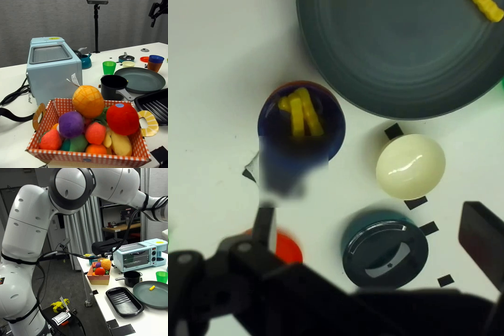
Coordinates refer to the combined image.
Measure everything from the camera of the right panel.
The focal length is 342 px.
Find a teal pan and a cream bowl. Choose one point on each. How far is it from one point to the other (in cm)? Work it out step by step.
Teal pan: at (385, 254), depth ≈ 44.5 cm
Cream bowl: at (410, 168), depth ≈ 41.4 cm
Gap in the image plane ≈ 11.5 cm
Depth gap = 44.5 − 41.4 = 3.1 cm
Straight-line distance = √(gap in the image plane² + depth gap²) = √(11.5² + 3.1²) = 11.9 cm
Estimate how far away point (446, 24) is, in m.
0.37
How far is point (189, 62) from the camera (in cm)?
36.6
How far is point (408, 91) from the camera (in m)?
0.38
